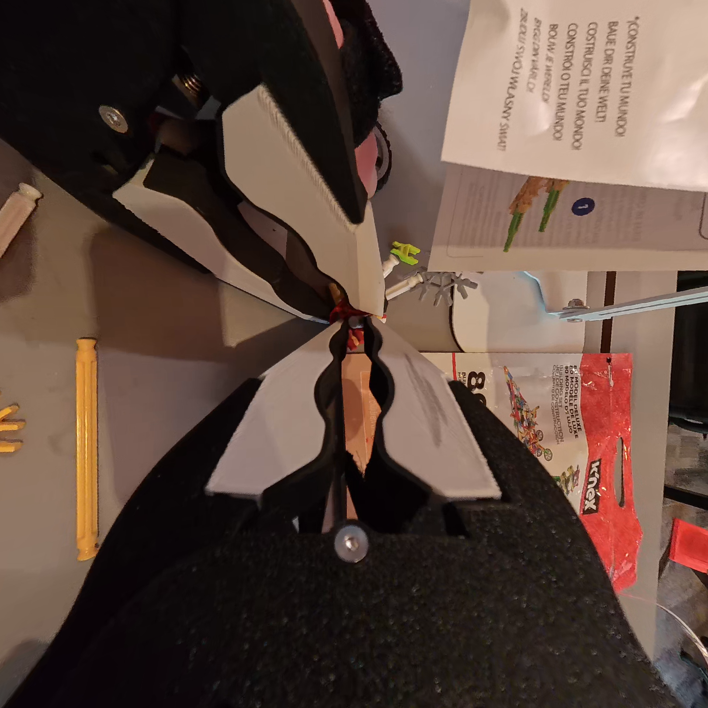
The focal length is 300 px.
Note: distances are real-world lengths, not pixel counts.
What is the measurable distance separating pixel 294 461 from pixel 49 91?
9.9 cm

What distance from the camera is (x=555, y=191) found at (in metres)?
0.117

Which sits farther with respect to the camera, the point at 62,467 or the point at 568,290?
the point at 568,290

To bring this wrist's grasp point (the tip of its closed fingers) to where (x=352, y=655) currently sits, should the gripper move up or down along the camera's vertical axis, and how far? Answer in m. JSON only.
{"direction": "down", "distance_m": 0.055}

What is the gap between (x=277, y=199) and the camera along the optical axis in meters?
0.086

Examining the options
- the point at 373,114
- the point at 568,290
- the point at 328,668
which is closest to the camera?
the point at 328,668

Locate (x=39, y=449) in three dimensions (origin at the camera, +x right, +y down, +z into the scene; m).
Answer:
(-0.121, 0.037, 0.114)

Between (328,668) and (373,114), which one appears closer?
(328,668)

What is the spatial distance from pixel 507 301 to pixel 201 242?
21.5 centimetres

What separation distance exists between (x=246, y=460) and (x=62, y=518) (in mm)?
108

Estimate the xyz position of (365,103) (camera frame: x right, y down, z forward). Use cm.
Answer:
(0.3, -7.0, 8.3)

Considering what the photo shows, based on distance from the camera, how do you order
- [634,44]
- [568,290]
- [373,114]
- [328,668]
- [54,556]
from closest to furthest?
[328,668] < [634,44] < [373,114] < [54,556] < [568,290]

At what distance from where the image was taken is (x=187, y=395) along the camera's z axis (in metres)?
0.137

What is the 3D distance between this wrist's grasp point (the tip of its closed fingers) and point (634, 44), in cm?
11.8

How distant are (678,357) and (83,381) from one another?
1.455m

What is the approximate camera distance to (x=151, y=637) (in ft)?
0.135

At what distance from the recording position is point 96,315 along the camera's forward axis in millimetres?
122

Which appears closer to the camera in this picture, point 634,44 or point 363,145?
point 634,44

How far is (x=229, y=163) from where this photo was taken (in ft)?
0.256

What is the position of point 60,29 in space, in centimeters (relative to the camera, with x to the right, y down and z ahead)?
(-5.4, -6.0, 5.5)

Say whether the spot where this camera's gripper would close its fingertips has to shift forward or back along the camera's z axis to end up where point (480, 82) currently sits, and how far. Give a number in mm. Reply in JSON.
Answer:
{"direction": "back", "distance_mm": 90}

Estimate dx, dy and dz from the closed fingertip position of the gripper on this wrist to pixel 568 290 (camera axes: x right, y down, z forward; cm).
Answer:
(19.2, -4.2, 11.4)

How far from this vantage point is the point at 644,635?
0.347m

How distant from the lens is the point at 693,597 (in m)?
2.355

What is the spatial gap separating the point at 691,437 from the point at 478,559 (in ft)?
11.867

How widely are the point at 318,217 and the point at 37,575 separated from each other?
0.169m

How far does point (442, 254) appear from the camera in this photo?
141 millimetres
